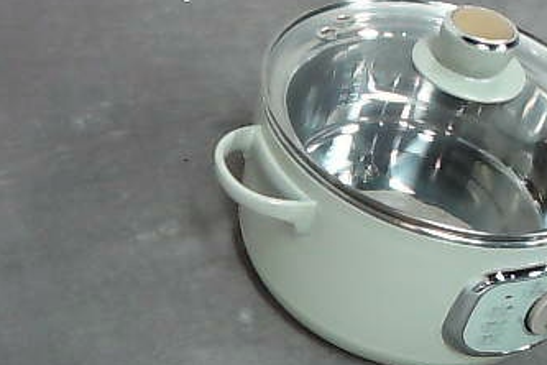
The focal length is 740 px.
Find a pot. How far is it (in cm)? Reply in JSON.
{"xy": [345, 280], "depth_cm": 42.1}
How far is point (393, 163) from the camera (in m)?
0.576
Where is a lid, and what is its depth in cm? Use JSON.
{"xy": [380, 109], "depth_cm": 54.4}
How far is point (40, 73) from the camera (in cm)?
62.3
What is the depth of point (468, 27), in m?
0.420
